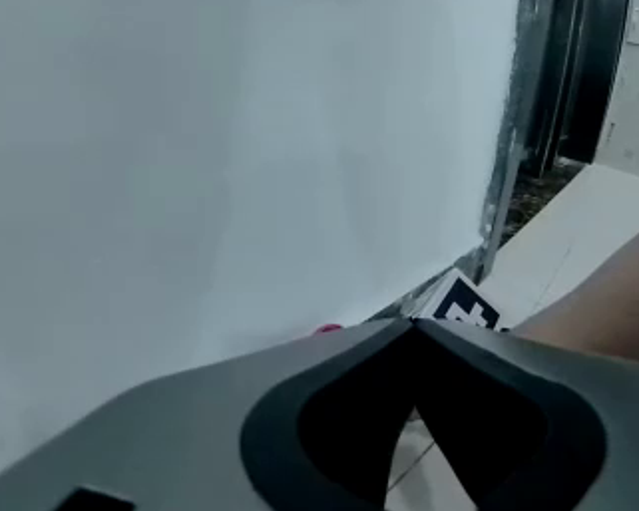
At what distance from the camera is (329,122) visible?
247 mm

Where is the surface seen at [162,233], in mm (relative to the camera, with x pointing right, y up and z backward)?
(-115, 11, -226)

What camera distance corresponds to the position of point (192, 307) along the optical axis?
0.272m

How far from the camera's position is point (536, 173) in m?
1.118

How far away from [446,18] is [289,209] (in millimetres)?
272

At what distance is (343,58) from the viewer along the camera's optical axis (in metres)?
0.218

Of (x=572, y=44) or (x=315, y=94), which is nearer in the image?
(x=315, y=94)

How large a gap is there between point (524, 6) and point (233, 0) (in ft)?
1.497

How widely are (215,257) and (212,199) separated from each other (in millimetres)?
51

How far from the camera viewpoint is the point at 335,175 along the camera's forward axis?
0.925ft

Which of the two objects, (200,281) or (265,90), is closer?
(265,90)

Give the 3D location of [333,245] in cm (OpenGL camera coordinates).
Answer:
(1.4, 1.0, -32.7)

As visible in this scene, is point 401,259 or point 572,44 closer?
point 401,259

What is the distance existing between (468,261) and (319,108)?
0.425m

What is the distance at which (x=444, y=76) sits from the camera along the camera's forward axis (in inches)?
11.35

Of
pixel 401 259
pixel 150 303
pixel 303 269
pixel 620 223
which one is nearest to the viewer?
pixel 150 303

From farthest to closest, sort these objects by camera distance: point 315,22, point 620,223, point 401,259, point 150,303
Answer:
point 620,223
point 401,259
point 150,303
point 315,22

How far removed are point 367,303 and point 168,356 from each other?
0.235 m

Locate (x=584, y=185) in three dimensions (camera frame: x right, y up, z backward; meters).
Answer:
(1.219, 0.250, -1.036)

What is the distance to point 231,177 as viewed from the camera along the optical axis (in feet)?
0.754

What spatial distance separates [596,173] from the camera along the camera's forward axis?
3.886ft

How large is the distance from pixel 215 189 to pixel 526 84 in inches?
19.40

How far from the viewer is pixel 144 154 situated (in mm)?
189
